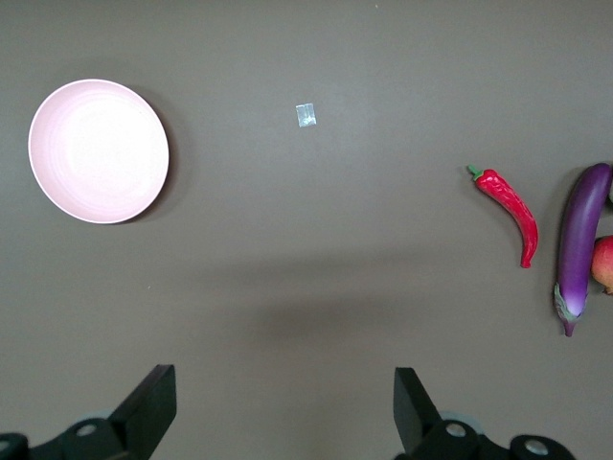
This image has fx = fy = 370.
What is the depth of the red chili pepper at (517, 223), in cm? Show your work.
Real size ≈ 14.7 cm
Edges: (486, 168), (535, 254)
Size in pixels = √((535 − 486)² + (254 − 168)²) = 99 px
Distance from the camera = focal length × real size / size in pixels = 370 × 14.7 / 99 = 54.9 cm
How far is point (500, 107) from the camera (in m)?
0.52
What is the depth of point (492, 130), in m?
0.52
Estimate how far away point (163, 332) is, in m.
0.58
